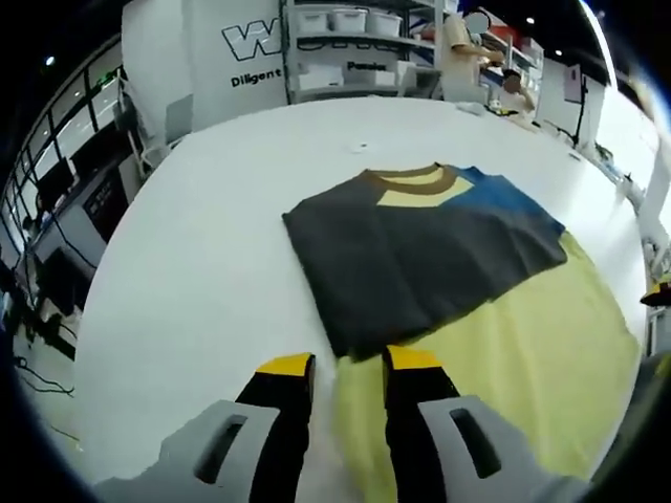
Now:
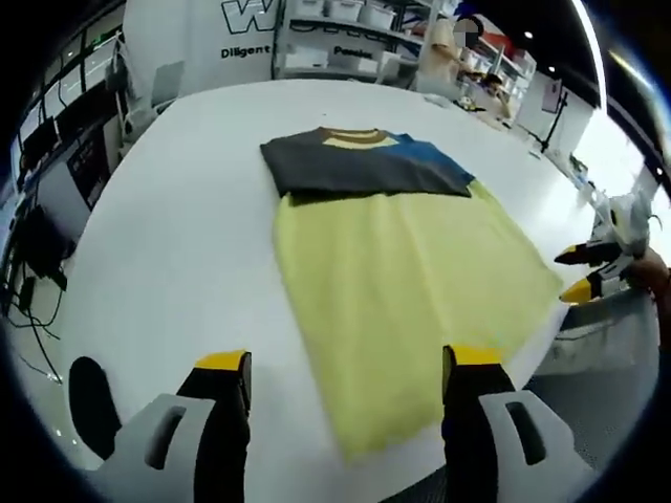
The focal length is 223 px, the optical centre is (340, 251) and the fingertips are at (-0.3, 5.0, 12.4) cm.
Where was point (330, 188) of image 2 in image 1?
[420, 318]
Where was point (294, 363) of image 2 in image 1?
out of view
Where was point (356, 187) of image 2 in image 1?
[453, 298]
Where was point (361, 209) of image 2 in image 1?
[466, 341]
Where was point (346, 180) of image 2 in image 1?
[434, 285]
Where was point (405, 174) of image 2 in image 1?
[502, 248]
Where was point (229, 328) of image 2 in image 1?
out of view
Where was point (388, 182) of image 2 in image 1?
[489, 274]
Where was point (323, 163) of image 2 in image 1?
[389, 248]
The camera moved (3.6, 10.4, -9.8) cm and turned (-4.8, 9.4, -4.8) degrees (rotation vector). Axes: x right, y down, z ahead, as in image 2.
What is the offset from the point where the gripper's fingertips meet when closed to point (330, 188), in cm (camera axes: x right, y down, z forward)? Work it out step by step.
In image 1: (420, 318)
Lens distortion: small
Without the rotation = (420, 318) rotated by (4.8, -9.4, 4.8) degrees = (375, 300)
Parallax in y = 300 - 188 = 112 px
Pixels from centre = 300 - 251 = 49 px
Depth = (focal length × move down - pixels from centre × move ahead) / parallax = (223 × 10.4 - 49 × (-9.8)) / 112 = (2319.2 - (-480.2)) / 112 = 2799.4 / 112 = 25.0 cm
Right of the camera ≈ -1.1 cm
Down from the camera ≈ -7.3 cm
From the fingertips = (right, down, depth) - fingertips = (-1.1, -7.3, 25.0) - (-0.3, 5.0, 12.4) = (-0.8, -12.3, 12.6) cm
Between the fingers? no
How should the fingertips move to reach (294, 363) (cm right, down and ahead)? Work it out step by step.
In image 1: out of view, so can't triangulate
Estimated depth ≈ 14.0 cm
Right of the camera ≈ -3.3 cm
Down from the camera ≈ 7.8 cm
From the fingertips = (right, down, depth) - fingertips = (-3.3, 7.8, 14.0) - (-0.3, 5.0, 12.4) = (-3.0, 2.8, 1.6) cm
Between the fingers? no
